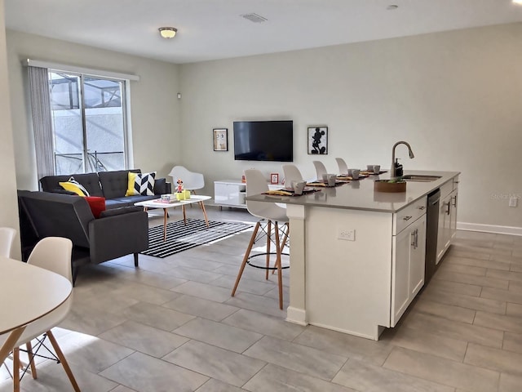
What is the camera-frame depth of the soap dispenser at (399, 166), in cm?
416.8
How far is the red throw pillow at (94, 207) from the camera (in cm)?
428.5
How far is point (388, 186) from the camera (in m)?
3.52
